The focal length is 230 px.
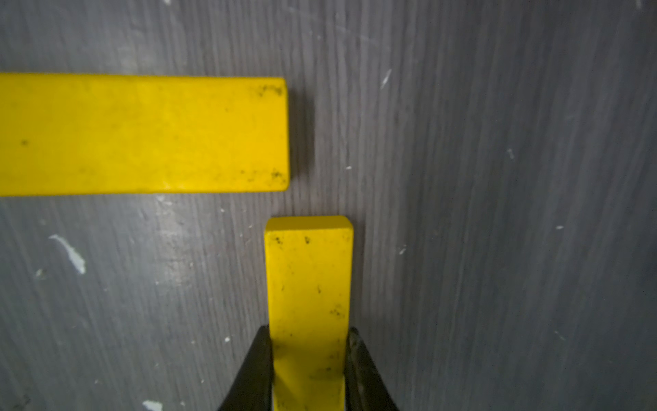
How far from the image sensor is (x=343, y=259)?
0.07 metres

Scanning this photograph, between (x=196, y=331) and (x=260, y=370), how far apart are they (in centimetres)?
4.2

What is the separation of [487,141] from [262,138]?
0.08 metres

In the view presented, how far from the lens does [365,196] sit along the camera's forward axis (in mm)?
87

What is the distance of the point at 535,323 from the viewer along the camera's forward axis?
0.11 metres

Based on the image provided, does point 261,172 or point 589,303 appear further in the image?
point 589,303

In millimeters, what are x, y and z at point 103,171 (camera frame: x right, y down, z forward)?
(-60, -9, 64)

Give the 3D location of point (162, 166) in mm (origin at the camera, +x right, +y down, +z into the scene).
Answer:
(-44, -10, 64)

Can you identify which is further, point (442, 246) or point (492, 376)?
point (492, 376)

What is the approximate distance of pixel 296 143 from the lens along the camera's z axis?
81 millimetres

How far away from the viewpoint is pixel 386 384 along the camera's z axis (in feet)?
0.37

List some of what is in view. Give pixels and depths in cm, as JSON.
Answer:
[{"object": "held bar", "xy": [309, 277], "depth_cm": 7.5}]

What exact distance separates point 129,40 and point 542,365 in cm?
21.6

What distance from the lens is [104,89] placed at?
0.06 m

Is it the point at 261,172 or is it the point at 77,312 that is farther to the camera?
the point at 77,312

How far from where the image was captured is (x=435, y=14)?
7.4 centimetres

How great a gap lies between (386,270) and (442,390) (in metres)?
0.07

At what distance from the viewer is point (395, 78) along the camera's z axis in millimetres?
78
